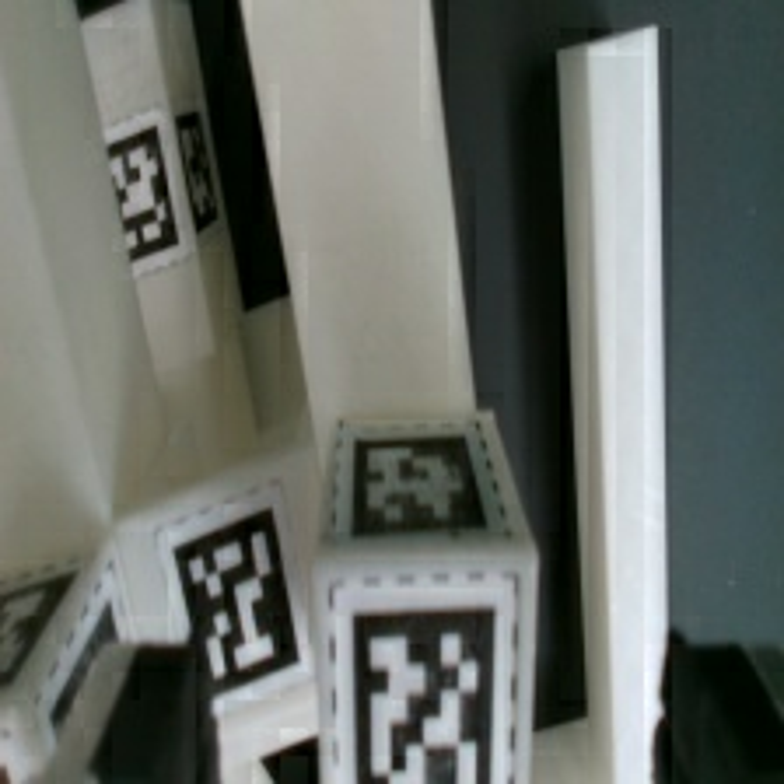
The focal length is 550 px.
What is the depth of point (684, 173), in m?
0.196
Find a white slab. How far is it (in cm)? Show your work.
Location: (348, 96)
Edge pixels: (280, 233), (449, 205)
Size in the image = sqrt((449 - 280)**2 + (233 - 205)**2) = 171 px
Actual size ~ 3.0 cm
Depth = focal length * actual size / size in the image = 550 * 3.0 / 171 = 9.6 cm
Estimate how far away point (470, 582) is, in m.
0.076
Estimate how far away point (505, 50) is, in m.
0.188
